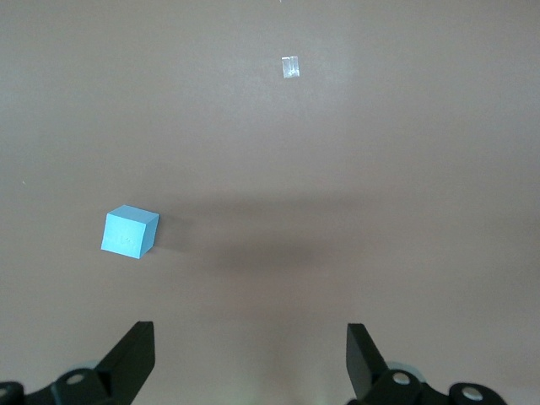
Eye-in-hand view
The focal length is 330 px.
Looking down the gripper's axis, the fingertips are behind the blue block by 336 mm.
The lateral shift required before the jaws line up with the blue block is 208 mm to the left.
